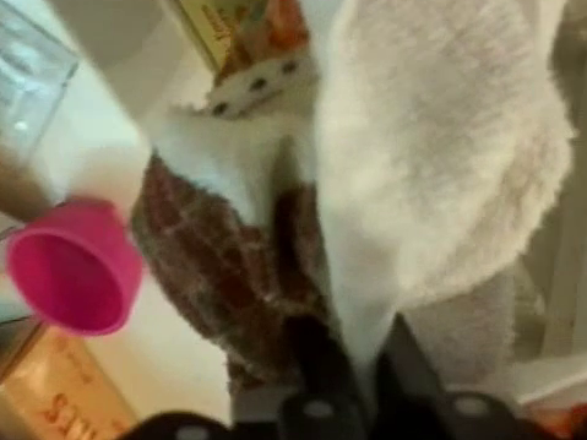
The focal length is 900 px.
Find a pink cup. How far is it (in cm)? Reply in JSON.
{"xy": [75, 262], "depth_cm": 39.9}
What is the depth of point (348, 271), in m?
0.141
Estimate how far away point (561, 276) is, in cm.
83.1
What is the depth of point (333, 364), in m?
0.146
